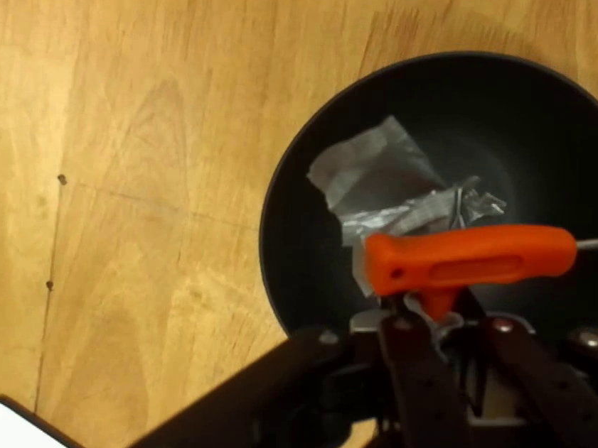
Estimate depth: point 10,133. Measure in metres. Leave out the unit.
0.308

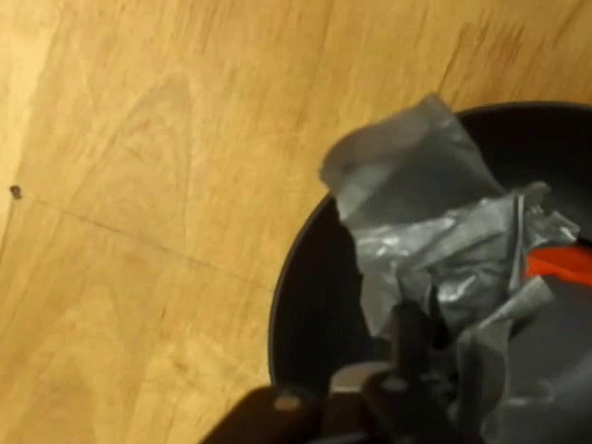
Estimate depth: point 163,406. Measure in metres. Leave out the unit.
0.332

